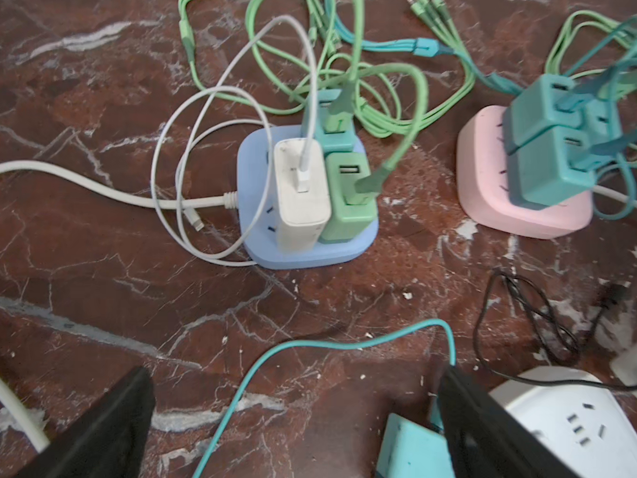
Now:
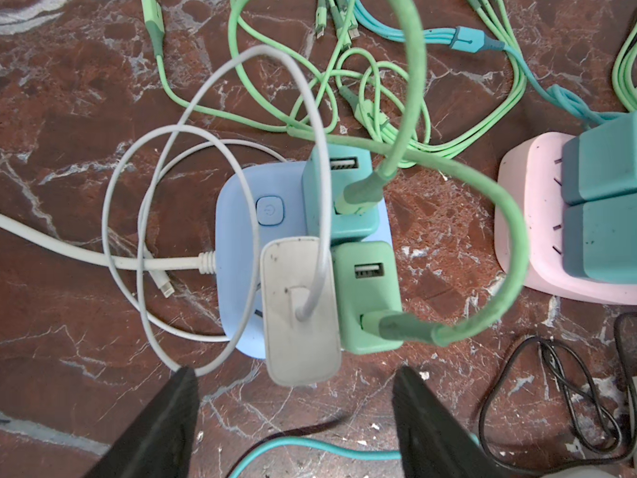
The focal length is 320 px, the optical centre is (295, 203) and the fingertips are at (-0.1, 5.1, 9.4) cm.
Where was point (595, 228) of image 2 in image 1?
[525, 162]
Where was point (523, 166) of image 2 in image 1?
[473, 129]
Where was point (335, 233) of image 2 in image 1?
[325, 146]
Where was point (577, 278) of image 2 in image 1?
[521, 207]
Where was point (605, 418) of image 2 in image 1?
[564, 334]
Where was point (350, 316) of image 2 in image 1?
[338, 197]
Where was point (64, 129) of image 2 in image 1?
[119, 113]
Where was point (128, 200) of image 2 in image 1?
[168, 163]
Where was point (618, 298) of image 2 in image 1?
[559, 224]
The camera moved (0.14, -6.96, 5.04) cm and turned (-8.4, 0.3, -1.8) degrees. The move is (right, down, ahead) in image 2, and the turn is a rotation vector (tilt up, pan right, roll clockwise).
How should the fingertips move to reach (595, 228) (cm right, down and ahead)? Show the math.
Same point in image 1: (525, 162)
Lens distortion: small
Without the rotation = (525, 162) rotated by (8.4, -0.3, 1.8) degrees = (531, 121)
Shift in y = 121 - 228 = -107 px
Pixels from centre = 121 - 203 = -82 px
Depth = (focal length × move down - pixels from centre × move ahead) / shift = (320 × (-6.96) - (-82) × 5.04) / (-107) = (-2227.2 - (-413.28)) / (-107) = -1813.92 / (-107) = 17.0 cm
Right of the camera = (x - centre x) × depth / focal length = (595 - 295) × 17.0 / 320 = 15.9 cm
Down from the camera = (y - centre y) × depth / focal length = (228 - 203) × 17.0 / 320 = 1.3 cm
Offset = (right, down, depth) - fingertips = (15.9, 1.3, 17.0) - (-0.1, 5.1, 9.4) = (16.0, -3.8, 7.6) cm
Is that point where the fingertips would close? no
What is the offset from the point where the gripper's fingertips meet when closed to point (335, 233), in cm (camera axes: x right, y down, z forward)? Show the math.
Same point in image 1: (325, 146)
Lens distortion: small
Without the rotation = (325, 146) rotated by (8.4, -0.3, 1.8) degrees = (327, 97)
Shift in y = 97 - 233 = -136 px
Pixels from centre = 97 - 203 = -106 px
Depth = (focal length × move down - pixels from centre × move ahead) / shift = (320 × (-6.96) - (-106) × 5.04) / (-136) = (-2227.2 - (-534.24)) / (-136) = -1692.96 / (-136) = 12.4 cm
Right of the camera = (x - centre x) × depth / focal length = (335 - 295) × 12.4 / 320 = 1.6 cm
Down from the camera = (y - centre y) × depth / focal length = (233 - 203) × 12.4 / 320 = 1.2 cm
Offset = (right, down, depth) - fingertips = (1.6, 1.2, 12.4) - (-0.1, 5.1, 9.4) = (1.7, -3.9, 3.0) cm
Is that point where the fingertips would close? no
